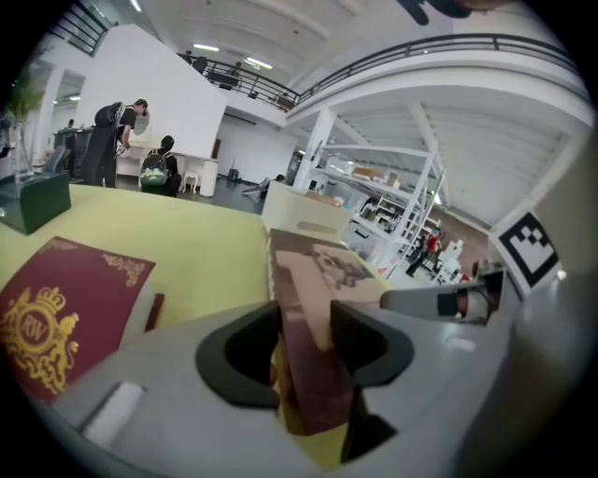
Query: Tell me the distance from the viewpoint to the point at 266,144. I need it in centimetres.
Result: 487.9 cm
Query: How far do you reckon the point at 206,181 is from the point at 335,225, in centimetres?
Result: 288.6 cm
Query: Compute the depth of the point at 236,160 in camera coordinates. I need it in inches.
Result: 186.4 in
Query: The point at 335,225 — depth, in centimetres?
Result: 34.5 cm
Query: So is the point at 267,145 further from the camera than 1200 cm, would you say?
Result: Nope
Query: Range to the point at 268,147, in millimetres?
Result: 4963 mm
